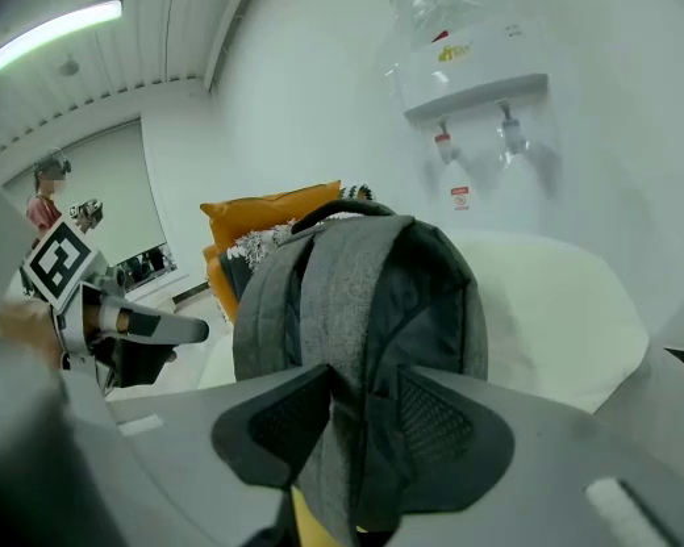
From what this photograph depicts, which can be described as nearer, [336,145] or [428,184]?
[428,184]

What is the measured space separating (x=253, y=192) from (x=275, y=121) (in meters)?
0.850

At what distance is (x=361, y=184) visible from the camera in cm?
86.1

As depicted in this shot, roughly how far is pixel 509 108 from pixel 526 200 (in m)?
0.144

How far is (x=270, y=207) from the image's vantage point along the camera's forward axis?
622mm

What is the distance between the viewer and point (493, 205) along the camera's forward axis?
0.886 feet

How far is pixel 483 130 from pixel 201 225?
2.946m

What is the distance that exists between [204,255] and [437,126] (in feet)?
6.961

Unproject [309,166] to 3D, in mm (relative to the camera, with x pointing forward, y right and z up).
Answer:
(1086, -200, 627)

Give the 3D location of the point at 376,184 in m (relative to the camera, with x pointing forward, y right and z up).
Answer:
(0.795, 0.143, 0.381)

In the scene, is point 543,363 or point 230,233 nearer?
point 543,363

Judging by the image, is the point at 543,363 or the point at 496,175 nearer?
the point at 543,363

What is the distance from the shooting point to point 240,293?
52.0cm

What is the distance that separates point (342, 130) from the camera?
0.802 metres

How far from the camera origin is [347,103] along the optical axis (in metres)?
0.712

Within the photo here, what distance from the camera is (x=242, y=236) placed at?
578 millimetres

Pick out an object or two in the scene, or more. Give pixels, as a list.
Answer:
- water dispenser [475, 82]

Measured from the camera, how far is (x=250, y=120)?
4.663ft
